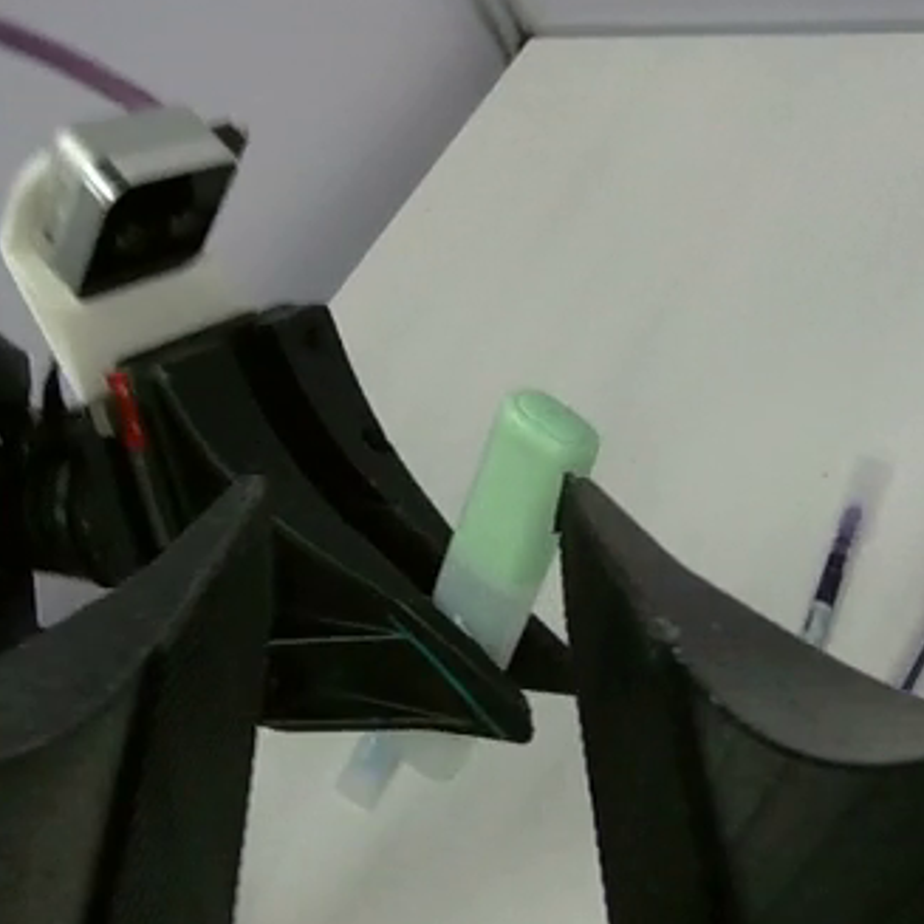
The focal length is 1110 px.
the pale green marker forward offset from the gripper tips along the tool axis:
4.9 cm
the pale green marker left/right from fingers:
right 2.0 cm
